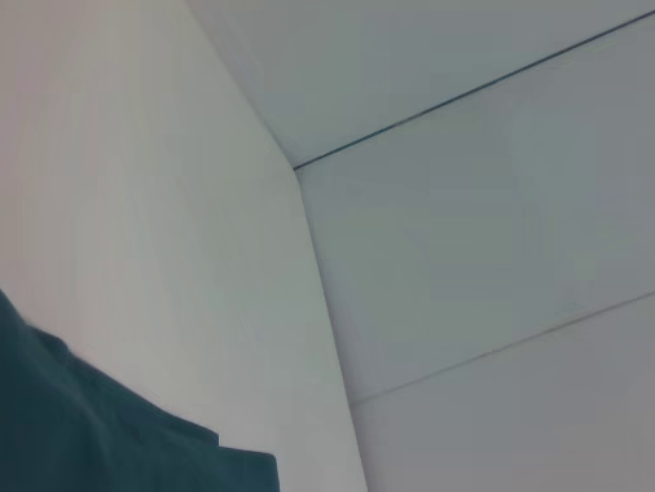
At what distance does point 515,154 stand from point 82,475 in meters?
0.832

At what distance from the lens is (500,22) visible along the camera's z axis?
1.049m

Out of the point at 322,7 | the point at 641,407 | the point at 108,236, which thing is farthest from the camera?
the point at 322,7

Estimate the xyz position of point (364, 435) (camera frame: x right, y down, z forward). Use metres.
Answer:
(0.043, 0.223, 0.926)

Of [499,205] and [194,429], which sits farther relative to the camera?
[499,205]

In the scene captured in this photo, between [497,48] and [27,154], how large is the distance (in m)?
0.780

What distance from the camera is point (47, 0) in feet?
1.835

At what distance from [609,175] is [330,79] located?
0.380m

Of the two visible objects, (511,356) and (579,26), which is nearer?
(511,356)

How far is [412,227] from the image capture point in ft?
3.460

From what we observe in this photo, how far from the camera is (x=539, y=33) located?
1076mm

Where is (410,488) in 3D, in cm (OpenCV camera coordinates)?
(9.2, 26.8, 87.2)

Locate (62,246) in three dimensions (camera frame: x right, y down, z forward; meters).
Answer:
(-0.148, 0.000, 0.447)

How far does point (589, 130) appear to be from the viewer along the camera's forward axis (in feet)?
3.369

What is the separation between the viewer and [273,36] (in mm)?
993

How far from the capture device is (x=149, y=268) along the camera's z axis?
1.792ft

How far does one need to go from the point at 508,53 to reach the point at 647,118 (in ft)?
0.682

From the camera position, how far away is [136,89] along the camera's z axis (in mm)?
663

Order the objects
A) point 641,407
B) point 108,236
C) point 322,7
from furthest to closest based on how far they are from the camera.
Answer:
point 322,7 > point 641,407 > point 108,236

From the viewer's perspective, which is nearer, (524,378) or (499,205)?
(524,378)

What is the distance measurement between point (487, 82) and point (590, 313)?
390mm

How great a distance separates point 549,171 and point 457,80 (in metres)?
0.194

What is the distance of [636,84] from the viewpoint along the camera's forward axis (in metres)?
1.035
